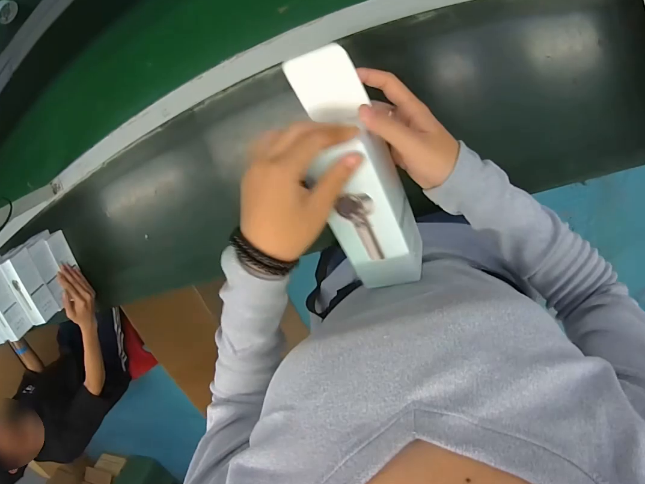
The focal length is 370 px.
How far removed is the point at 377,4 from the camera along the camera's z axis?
0.43 meters

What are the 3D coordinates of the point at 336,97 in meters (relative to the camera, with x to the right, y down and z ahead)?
(0.010, -0.126, 0.305)

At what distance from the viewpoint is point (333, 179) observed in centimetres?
28.3

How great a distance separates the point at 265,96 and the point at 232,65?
7.2 cm

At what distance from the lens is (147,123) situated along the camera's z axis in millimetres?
573

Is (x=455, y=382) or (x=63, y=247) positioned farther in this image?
(x=63, y=247)

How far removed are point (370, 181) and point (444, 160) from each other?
62 mm

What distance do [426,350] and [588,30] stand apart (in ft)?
1.72

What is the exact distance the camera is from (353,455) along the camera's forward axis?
181 millimetres

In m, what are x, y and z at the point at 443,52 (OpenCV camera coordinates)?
(0.164, -0.269, 0.452)

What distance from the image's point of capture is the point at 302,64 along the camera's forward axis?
11.41 inches

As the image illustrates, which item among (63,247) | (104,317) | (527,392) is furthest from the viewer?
(104,317)

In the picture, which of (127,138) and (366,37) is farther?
(127,138)

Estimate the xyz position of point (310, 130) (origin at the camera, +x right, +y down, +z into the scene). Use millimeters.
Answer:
(-10, -84, 270)

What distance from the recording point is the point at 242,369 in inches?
12.93

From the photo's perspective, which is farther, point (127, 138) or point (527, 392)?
point (127, 138)

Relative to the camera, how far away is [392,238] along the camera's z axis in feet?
1.09

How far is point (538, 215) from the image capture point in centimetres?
29.1

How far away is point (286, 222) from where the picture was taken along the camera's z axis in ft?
0.92

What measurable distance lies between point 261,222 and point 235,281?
52 mm

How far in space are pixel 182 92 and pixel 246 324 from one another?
16.57 inches

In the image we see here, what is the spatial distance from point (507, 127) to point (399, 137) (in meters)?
0.29

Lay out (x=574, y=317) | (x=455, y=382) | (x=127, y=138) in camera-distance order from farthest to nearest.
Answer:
1. (x=127, y=138)
2. (x=574, y=317)
3. (x=455, y=382)
